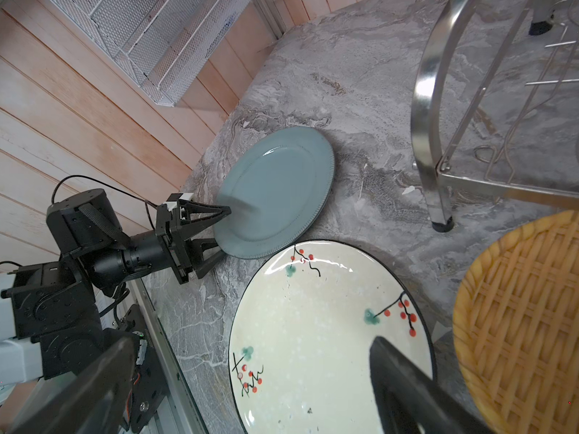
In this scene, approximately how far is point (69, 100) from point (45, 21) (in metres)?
0.127

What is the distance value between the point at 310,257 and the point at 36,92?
0.591 m

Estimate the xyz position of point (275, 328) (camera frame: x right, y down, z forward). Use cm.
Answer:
(-1.7, 11.7, 27.4)

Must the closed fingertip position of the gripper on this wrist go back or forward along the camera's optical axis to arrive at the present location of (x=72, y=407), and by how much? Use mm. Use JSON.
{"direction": "back", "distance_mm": 38}

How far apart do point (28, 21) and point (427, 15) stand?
0.674m

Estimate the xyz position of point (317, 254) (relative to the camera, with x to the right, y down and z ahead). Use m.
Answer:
(0.028, 0.040, 0.283)

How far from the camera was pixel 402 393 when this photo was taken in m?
0.082

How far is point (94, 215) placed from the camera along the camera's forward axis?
261mm

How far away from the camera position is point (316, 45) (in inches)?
21.10

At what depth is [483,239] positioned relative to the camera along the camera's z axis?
0.763ft

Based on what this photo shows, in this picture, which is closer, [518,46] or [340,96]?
[518,46]

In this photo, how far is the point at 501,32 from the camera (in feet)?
1.048

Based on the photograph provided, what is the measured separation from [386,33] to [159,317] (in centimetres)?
58.9

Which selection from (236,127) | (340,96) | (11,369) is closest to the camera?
(11,369)

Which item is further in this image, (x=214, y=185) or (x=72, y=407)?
(x=214, y=185)

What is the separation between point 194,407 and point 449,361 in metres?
0.275

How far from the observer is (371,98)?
0.376 meters

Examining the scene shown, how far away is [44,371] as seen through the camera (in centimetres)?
24.2

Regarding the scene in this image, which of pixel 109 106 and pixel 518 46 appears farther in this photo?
pixel 109 106

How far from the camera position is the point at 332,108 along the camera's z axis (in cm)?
41.1

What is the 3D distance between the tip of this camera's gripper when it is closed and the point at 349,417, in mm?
167

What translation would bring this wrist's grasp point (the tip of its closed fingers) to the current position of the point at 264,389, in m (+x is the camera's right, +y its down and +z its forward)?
(-0.010, 0.115, 0.154)

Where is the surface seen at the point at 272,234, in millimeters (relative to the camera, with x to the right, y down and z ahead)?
(-27, 23, 349)

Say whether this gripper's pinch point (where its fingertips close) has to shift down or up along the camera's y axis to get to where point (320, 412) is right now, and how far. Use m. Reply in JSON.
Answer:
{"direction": "down", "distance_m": 0.109}

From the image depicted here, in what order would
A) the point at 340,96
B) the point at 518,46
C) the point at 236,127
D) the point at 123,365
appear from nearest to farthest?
the point at 123,365 < the point at 518,46 < the point at 340,96 < the point at 236,127

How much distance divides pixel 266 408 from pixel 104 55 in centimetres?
65.2

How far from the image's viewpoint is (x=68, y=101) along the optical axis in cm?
43.3
